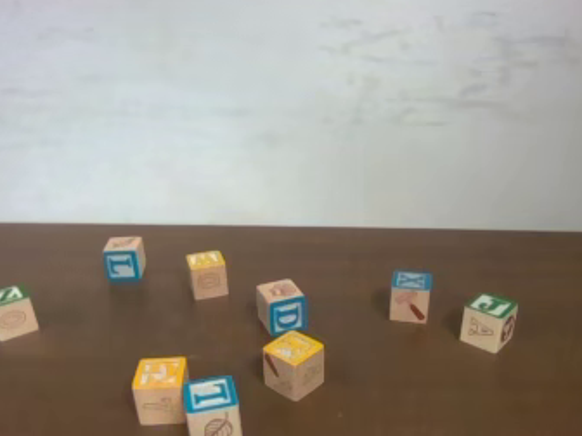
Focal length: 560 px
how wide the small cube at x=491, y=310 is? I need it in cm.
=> about 3.7 centimeters
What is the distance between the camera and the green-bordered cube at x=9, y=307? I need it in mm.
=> about 435 millimeters
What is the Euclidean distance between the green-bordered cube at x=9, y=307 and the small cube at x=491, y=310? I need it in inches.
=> about 14.5 inches
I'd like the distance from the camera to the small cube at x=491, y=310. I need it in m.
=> about 0.413 meters
